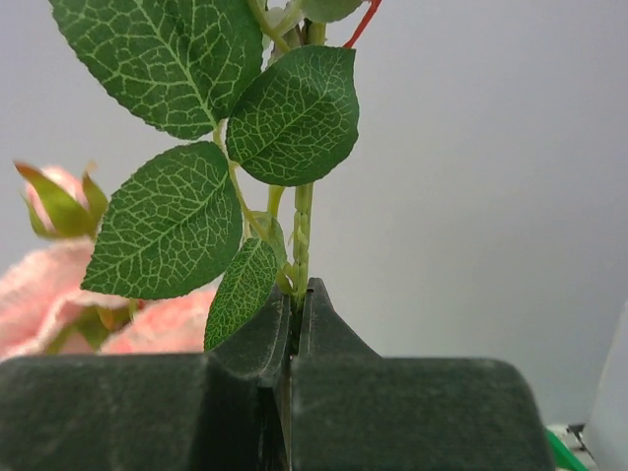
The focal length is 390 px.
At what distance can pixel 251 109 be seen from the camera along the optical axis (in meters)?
0.090

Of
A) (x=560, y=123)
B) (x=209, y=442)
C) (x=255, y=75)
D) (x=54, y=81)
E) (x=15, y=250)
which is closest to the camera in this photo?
(x=209, y=442)

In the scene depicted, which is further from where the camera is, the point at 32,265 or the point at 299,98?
the point at 32,265

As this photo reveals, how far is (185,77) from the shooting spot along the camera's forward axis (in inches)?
3.05

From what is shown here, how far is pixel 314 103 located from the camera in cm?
9.4

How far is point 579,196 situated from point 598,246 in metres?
0.074

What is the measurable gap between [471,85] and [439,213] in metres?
0.129

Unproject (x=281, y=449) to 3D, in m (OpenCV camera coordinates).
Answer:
(-0.006, 0.040, 0.072)

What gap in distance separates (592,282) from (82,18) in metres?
0.545

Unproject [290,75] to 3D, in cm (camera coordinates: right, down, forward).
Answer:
(-0.6, -3.7, 9.0)

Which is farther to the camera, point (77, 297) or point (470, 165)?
point (470, 165)

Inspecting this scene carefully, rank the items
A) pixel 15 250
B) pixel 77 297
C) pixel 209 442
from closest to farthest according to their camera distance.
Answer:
pixel 209 442, pixel 77 297, pixel 15 250

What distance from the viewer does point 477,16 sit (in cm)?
33.5

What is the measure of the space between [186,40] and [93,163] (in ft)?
1.171

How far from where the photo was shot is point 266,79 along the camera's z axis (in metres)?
0.089

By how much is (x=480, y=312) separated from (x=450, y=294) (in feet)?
0.167

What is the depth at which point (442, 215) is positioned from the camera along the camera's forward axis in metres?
0.411

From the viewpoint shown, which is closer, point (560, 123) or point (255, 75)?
point (255, 75)

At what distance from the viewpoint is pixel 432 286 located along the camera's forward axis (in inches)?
17.64

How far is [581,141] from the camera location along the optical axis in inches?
15.05

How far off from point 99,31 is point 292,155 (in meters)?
0.046

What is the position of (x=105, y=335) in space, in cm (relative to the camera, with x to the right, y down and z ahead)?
(-9.4, 4.5, 17.4)

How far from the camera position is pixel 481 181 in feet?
1.303
